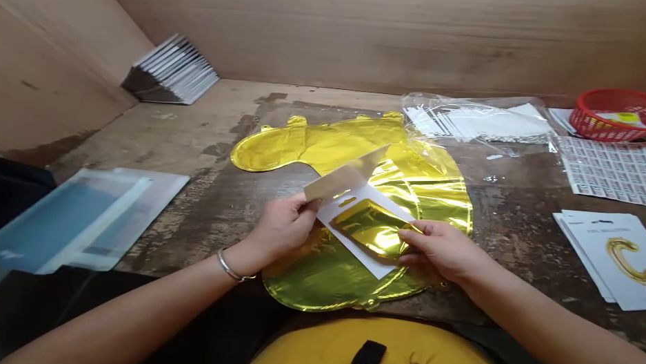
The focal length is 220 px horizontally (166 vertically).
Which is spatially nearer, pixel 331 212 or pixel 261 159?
pixel 331 212

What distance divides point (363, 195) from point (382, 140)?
16.5 centimetres

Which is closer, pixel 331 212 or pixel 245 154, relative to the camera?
pixel 331 212

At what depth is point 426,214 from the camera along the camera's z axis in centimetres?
32.3

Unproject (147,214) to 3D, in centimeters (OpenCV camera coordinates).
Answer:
(-26.8, 6.7, 38.4)

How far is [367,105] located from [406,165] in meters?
0.221

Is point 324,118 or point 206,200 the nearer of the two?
point 206,200

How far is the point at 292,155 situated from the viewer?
1.423 feet

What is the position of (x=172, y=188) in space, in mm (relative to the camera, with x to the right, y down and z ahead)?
(-249, 14, 411)

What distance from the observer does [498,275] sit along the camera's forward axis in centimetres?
19.0

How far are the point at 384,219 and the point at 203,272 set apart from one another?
225mm

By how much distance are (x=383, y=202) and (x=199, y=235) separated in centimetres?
28.4

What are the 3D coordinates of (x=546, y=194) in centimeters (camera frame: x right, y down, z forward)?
(38.2, 2.9, 32.1)

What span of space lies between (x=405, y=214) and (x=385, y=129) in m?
0.246

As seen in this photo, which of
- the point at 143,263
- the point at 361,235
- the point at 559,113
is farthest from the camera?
the point at 559,113

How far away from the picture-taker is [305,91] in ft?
1.856

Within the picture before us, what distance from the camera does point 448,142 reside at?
0.409 m

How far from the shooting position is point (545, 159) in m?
0.358

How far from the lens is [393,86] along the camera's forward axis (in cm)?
51.3

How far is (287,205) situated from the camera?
10.85 inches

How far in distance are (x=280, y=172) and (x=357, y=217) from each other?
0.185m

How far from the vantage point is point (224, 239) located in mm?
348

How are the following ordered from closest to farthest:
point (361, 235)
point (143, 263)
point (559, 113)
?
point (361, 235), point (143, 263), point (559, 113)
